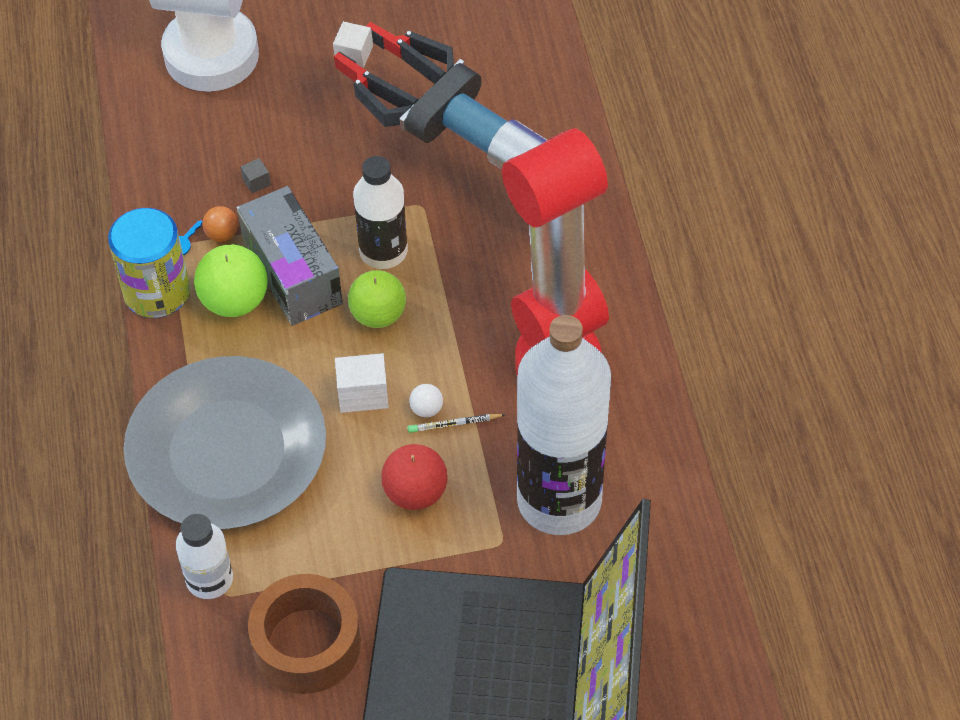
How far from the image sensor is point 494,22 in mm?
2496

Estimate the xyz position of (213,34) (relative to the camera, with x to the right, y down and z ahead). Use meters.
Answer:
(-0.311, -0.379, 2.392)

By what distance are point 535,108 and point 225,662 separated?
0.779m

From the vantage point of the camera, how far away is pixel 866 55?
3.662m

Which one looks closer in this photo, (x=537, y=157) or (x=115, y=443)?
(x=537, y=157)

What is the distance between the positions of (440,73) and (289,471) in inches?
18.82

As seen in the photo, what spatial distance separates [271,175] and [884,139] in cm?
152.4

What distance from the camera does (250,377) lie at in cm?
219.8

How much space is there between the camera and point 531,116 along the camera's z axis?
2.413 m

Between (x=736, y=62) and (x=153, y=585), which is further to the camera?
(x=736, y=62)

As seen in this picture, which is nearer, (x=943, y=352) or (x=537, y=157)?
(x=537, y=157)

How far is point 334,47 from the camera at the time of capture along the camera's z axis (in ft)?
7.537

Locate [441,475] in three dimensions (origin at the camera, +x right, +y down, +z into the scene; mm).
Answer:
(-39, 118, 2089)

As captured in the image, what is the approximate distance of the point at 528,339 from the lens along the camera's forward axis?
7.007ft

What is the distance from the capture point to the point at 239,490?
6.998 ft

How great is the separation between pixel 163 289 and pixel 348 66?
324 mm

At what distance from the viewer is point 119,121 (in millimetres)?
2417
